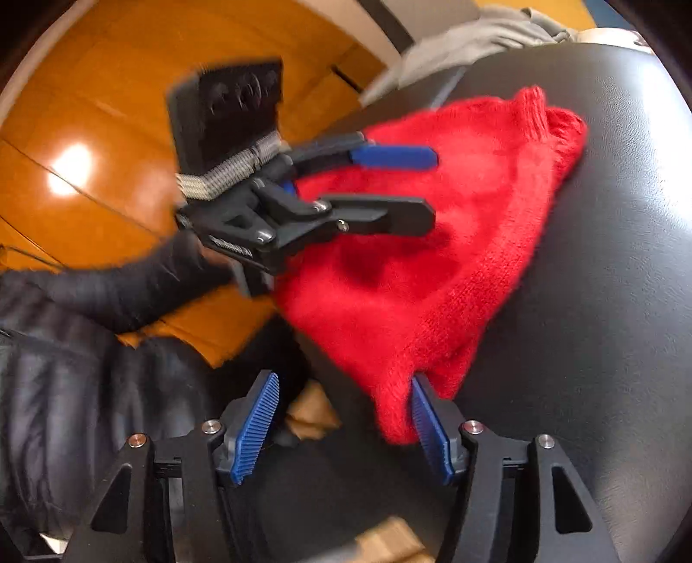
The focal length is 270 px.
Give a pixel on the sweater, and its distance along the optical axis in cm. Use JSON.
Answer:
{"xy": [454, 242], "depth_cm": 13.8}

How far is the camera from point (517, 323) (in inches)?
4.51

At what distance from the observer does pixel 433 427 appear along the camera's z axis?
0.079 meters

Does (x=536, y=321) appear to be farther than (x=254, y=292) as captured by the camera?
No

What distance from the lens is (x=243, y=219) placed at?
0.125 metres

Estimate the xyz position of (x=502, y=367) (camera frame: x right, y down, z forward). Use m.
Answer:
(0.082, 0.033, 0.112)

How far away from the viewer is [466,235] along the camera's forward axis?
135 millimetres

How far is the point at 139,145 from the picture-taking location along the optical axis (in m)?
0.793

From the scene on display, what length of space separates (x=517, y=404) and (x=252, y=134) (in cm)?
21.3

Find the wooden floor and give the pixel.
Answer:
(87, 129)

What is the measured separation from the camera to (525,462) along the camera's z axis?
0.183ft

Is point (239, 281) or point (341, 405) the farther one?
point (239, 281)

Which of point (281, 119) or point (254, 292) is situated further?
point (281, 119)

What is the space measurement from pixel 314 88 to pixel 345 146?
1339 millimetres

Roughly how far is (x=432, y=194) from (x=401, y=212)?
2.76 inches

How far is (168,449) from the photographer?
64 millimetres

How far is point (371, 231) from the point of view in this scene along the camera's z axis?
0.123 metres

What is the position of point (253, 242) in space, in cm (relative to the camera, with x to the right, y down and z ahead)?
(-3.9, -2.7, 11.5)

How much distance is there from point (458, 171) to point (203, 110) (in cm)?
17.0
